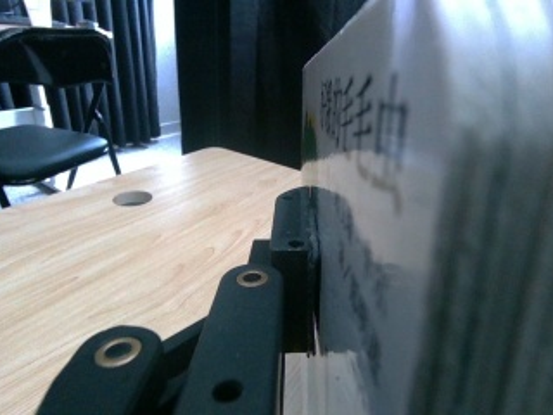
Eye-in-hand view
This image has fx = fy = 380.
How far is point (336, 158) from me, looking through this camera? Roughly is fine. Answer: ~3 in.
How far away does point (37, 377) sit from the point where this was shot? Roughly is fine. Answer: ~10 in.
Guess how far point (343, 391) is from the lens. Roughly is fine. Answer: ~3 in.
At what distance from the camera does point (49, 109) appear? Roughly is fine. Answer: ~68 in.
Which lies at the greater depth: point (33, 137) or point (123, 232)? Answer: Point (33, 137).
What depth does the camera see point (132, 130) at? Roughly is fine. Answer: ~94 in.
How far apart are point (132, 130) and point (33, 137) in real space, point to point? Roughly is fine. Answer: ~47 in.
